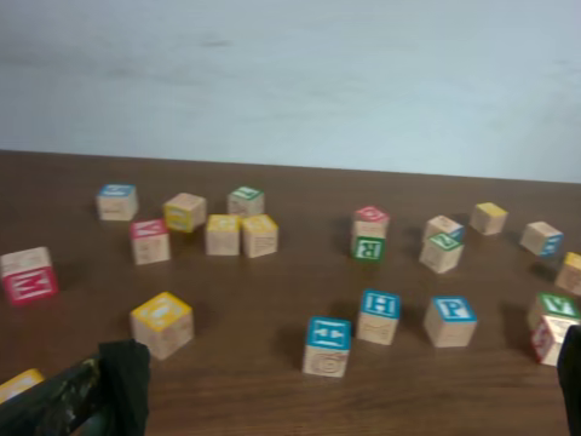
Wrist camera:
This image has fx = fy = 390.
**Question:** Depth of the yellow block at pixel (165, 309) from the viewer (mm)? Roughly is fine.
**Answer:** Somewhere near 290 millimetres.

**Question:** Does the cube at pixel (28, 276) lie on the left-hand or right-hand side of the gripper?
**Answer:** Left, as far as I can tell.

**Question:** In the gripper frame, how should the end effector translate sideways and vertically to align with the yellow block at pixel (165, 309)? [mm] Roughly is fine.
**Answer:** Aligning the claw with the yellow block at pixel (165, 309) in the gripper frame takes 130 millimetres to the left and 116 millimetres down.

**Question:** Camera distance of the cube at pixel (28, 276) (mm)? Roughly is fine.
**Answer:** Looks like 309 millimetres.

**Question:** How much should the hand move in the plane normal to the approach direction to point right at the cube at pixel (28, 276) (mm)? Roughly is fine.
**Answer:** Aligning the claw with the cube at pixel (28, 276) in gripper coordinates takes 248 millimetres to the left and 105 millimetres down.

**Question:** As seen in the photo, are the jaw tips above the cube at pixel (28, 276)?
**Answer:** No.

